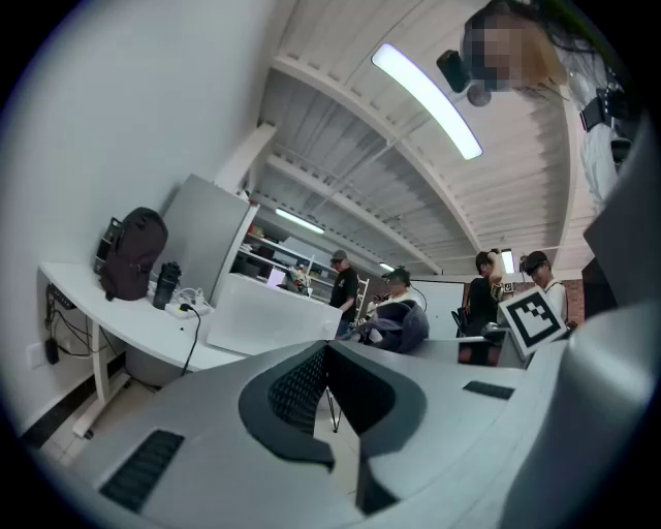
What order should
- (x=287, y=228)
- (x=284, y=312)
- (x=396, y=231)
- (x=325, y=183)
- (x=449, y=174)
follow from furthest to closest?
(x=287, y=228), (x=396, y=231), (x=325, y=183), (x=449, y=174), (x=284, y=312)

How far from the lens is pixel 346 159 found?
2029 mm

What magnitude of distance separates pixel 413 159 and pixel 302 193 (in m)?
2.312

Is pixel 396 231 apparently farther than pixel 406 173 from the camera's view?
Yes

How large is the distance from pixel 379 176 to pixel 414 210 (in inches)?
38.24

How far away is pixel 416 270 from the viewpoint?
4.511 metres

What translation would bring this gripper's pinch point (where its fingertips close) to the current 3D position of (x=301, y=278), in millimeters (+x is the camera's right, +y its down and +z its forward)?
(-393, 173, 1987)

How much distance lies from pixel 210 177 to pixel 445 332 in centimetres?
330.3

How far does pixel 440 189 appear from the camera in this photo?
1.679 metres

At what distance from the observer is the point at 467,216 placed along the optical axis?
6.971ft

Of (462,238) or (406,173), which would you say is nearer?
(406,173)

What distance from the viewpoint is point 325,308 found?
1.938 feet

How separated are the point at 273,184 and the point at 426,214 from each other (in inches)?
123.50

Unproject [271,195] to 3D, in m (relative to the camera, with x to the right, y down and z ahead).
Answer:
(-1.432, -1.635, 3.542)

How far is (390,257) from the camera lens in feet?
15.694

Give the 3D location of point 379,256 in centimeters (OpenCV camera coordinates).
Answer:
(166.6, -17.2, 500.7)

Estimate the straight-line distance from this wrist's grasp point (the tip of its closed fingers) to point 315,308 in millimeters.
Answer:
482

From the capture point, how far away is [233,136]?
3.911ft

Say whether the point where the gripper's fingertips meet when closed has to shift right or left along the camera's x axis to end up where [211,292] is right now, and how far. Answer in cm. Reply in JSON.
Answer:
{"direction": "left", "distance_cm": 79.1}

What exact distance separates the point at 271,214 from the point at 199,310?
3836 millimetres

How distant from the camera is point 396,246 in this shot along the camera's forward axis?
4.108 metres

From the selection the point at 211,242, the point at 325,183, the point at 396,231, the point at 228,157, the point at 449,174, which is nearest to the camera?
the point at 211,242

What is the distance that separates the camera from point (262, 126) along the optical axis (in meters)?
1.587

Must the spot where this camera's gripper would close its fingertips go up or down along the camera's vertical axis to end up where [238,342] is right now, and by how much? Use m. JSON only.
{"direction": "down", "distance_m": 0.219}

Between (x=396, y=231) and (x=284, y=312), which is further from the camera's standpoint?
(x=396, y=231)

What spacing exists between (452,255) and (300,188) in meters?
4.091

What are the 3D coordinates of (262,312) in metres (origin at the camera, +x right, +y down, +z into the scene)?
(-0.225, 0.172, 0.491)
